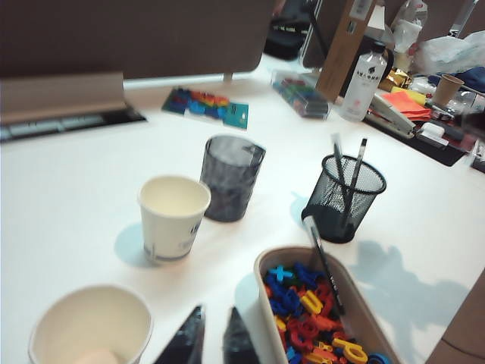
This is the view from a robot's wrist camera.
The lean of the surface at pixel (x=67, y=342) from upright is 4°.
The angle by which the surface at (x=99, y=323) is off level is 86°.
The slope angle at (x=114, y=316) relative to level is 84°.
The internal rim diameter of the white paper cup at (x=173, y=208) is 7 cm.
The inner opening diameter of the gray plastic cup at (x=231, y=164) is 7 cm.
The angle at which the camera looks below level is 35°.
